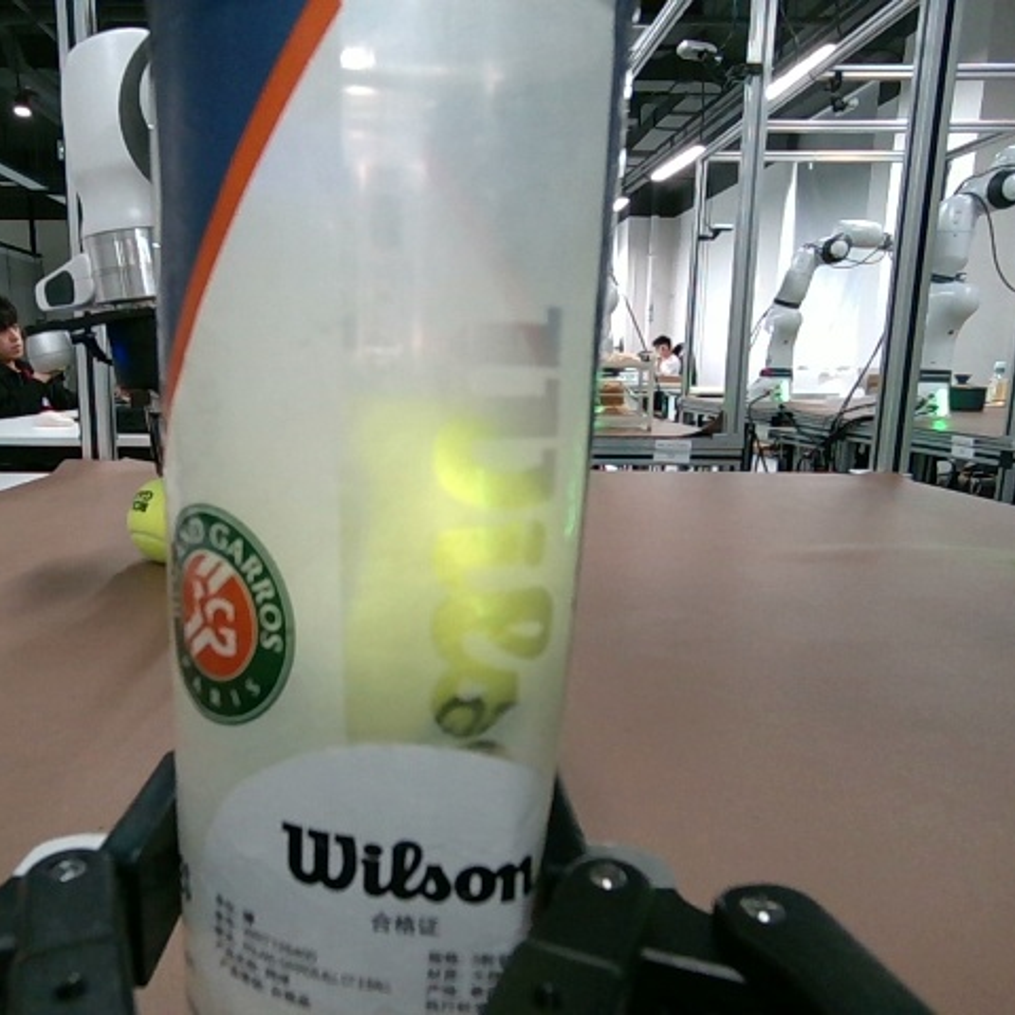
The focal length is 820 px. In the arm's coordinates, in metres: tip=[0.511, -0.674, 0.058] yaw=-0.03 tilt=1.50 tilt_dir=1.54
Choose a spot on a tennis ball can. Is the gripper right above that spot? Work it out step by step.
Tennis ball can: pixel (388, 170)
Where the gripper would land: below the picture
Offset right in the picture ~ 0.009 m
Offset up in the picture ~ -0.065 m, after correcting for the viewing angle (in raw pixels, the point is above the landing spot)
Picture right, in the arm's axes = (cos(yaw), sin(yaw)) = (cos(-0.03), sin(-0.03)) = (1.000, -0.030)
Picture up, in the arm's axes = (-sin(yaw), cos(yaw)) = (0.030, 1.000)
Move = offset right * picture right + offset up * picture up = 0.009 * (1.000, -0.030) + (-0.065) * (0.030, 1.000) = (0.007, -0.065) m
New position = tip + move = (0.511, -0.674) + (0.007, -0.065) = (0.518, -0.739) m
Distance to move = sqrt(0.007**2 + (-0.065)**2) = 0.065 m
Lined up (within 0.02 m)? 0.065 >= 0.02, so no
